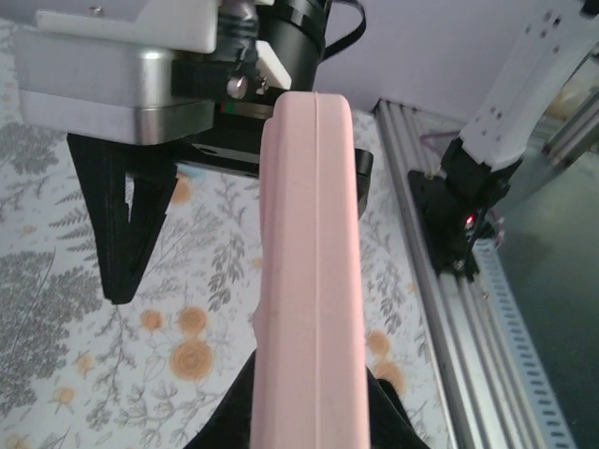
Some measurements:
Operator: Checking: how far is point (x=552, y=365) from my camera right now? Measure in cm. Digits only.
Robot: 50.4
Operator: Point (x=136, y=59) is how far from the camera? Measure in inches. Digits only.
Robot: 3.7
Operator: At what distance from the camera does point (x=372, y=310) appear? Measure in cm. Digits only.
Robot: 47.9
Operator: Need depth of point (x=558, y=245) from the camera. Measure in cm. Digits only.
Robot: 67.1
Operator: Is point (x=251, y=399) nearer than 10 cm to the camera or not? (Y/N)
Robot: Y
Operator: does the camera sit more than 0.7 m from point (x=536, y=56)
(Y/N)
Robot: N
